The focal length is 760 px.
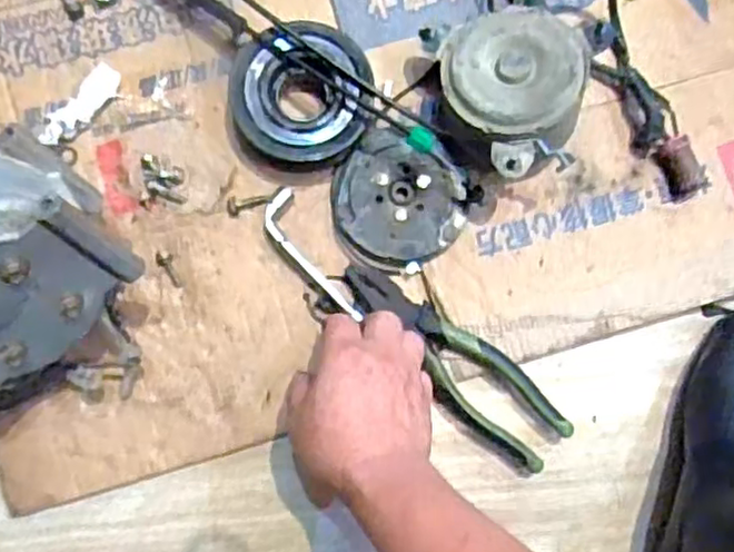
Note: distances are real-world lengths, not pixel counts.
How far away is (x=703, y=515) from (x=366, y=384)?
24.2cm

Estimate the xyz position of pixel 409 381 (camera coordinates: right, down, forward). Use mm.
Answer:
(27, 66, 478)

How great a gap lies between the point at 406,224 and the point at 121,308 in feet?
0.729

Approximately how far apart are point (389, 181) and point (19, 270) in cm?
26.4

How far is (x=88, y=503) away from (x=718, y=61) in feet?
1.919

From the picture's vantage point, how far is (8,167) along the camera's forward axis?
0.471 meters

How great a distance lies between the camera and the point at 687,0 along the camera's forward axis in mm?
603

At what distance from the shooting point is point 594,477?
0.570 metres

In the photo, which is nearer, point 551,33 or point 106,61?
point 551,33

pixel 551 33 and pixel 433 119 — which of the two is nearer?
pixel 551 33

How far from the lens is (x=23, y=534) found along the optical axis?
21.66 inches

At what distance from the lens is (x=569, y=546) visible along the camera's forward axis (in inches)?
22.28

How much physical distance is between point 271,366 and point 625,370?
271mm

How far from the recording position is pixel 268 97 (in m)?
0.550

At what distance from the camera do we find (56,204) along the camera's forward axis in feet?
1.386

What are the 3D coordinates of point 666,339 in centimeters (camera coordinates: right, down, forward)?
(23.5, 5.0, 59.3)

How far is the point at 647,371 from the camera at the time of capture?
0.588 metres

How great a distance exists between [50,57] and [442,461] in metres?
0.431

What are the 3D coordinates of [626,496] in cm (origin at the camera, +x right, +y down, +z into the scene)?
(19.5, 16.6, 57.0)

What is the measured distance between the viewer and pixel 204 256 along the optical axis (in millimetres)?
571

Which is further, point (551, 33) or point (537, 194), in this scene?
point (537, 194)
